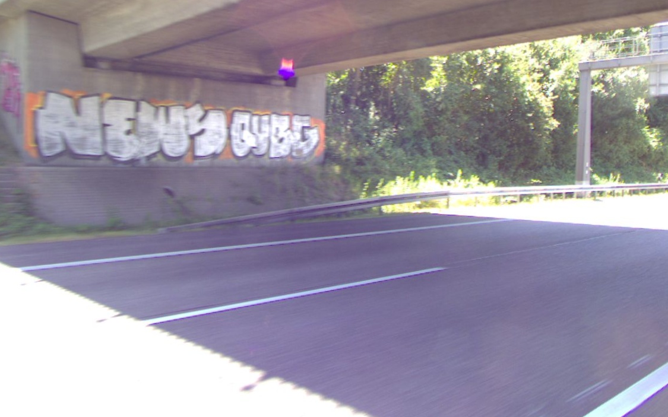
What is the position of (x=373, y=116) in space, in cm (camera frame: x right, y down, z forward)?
(213, -495, 3298)

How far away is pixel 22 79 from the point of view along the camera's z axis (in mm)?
17549

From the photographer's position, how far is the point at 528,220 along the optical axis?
17522mm

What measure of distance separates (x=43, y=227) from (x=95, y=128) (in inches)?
257

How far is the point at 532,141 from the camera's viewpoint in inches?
1408

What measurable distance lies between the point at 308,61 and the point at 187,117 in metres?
5.13

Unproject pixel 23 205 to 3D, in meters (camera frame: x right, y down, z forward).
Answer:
(-8.19, -0.06, 14.83)

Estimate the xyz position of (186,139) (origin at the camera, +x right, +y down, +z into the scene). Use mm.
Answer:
(-5562, -2505, 21723)

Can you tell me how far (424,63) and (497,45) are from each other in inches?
175

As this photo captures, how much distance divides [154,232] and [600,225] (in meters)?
11.2

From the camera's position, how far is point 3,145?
1783cm

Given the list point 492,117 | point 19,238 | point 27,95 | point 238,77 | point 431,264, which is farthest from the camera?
point 492,117

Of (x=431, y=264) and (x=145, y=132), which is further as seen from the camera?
(x=145, y=132)

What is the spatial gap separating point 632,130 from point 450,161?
25047 millimetres

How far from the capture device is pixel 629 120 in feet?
147

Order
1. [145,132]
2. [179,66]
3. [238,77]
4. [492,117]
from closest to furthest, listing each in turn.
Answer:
[145,132] < [179,66] < [238,77] < [492,117]

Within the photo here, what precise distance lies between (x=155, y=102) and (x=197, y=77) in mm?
2085

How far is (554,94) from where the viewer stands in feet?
116

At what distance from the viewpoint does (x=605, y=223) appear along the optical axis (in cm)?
1668

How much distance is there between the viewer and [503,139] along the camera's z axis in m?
35.0

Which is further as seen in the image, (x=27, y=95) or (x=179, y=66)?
(x=179, y=66)

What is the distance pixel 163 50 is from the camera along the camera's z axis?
20.9 metres

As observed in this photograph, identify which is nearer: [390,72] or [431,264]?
[431,264]
